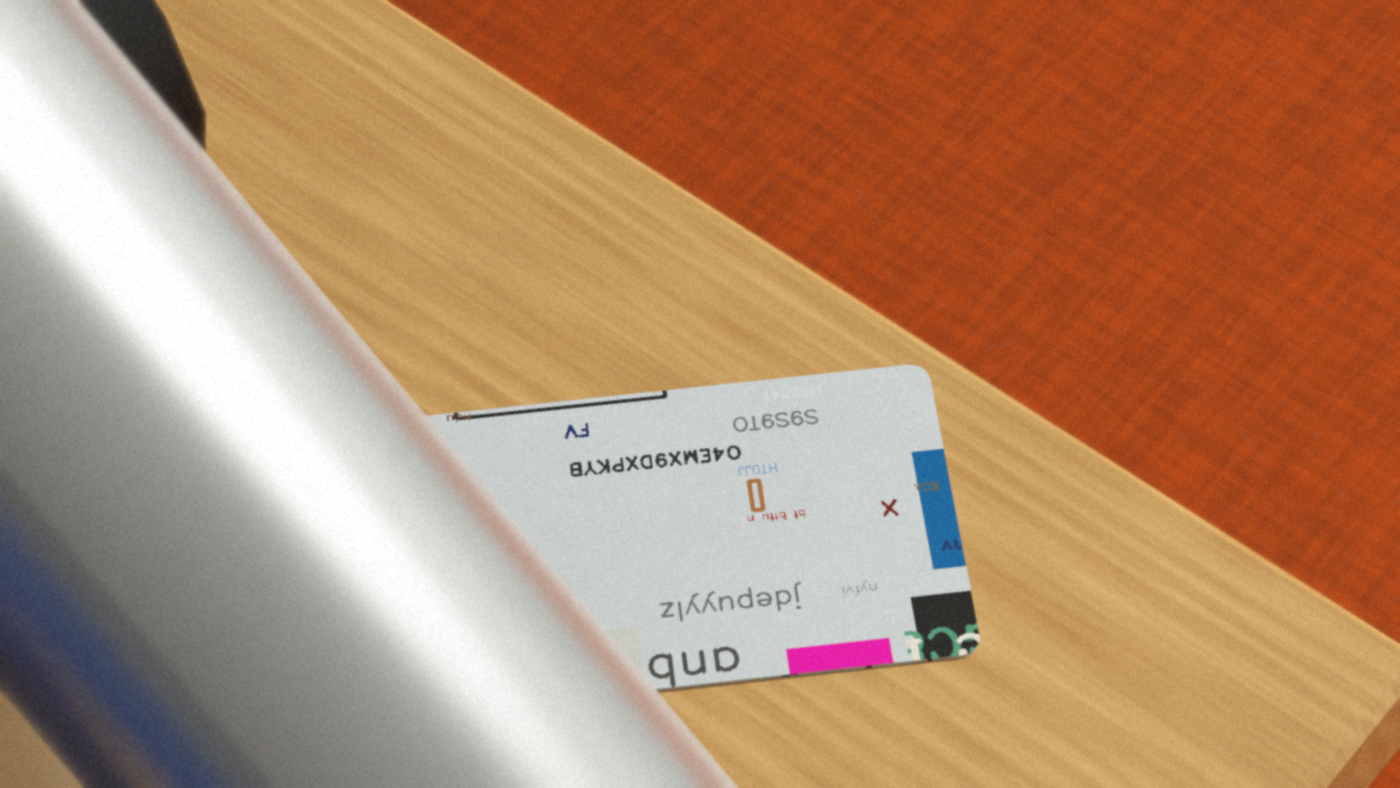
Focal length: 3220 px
Can you tell how far the card @ <742, 521> is from the camera?
I'd estimate 498 mm.

How far into the scene is pixel <578, 406>, counting from the camera?
Around 511 mm.

How much distance separates the camera from pixel <394, 408>?
Maybe 275 mm.

Pixel <1202, 402> is less than 3000 mm from camera, true?
Yes

How far from the card @ <742, 521> is pixel <352, 320>?
I get 75 mm.

Guess how far pixel <1009, 374> is from the lens.
I'd estimate 1568 mm.

